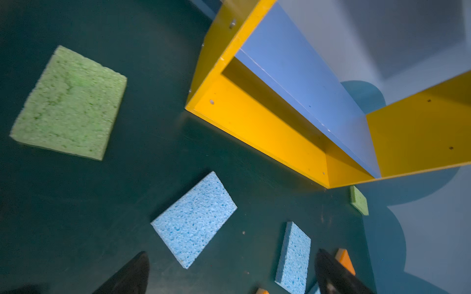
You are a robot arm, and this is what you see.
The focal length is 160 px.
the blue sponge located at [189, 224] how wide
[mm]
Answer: 74 mm
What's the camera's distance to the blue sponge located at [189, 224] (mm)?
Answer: 234 mm
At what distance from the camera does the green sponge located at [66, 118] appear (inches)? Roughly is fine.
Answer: 7 in
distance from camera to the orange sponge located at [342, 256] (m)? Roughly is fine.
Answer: 0.46 m
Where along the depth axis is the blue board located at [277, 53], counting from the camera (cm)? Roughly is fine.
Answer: 25 cm
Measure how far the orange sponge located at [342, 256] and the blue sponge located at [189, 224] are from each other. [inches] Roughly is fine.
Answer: 18 in
